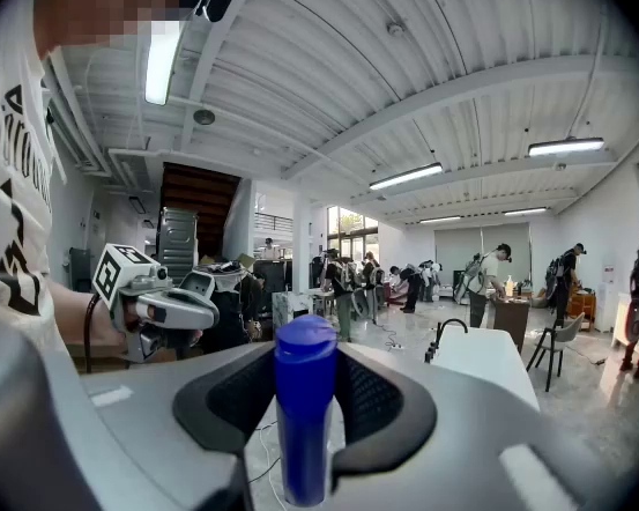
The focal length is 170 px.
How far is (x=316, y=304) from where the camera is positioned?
10.158 feet

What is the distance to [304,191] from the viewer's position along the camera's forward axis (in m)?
3.224

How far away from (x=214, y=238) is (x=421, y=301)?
650.9 cm

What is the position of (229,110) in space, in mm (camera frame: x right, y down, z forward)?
(-961, -1620, 1455)

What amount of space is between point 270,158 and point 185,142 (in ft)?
4.230

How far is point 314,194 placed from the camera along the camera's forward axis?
11.248 ft

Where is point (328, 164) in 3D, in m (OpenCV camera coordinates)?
(0.172, -1.540, 2.777)

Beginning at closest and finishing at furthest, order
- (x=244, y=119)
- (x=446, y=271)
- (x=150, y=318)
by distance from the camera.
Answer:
1. (x=150, y=318)
2. (x=244, y=119)
3. (x=446, y=271)

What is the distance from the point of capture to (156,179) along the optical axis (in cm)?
215.7

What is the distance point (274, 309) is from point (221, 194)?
238.3 centimetres

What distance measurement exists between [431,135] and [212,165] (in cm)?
308.8

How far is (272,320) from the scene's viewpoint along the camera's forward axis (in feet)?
8.891

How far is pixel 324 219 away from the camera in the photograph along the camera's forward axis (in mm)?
5506

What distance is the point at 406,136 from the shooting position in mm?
1972

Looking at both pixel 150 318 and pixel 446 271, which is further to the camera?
pixel 446 271

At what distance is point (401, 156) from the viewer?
7.982 ft

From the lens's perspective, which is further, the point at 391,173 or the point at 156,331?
the point at 391,173
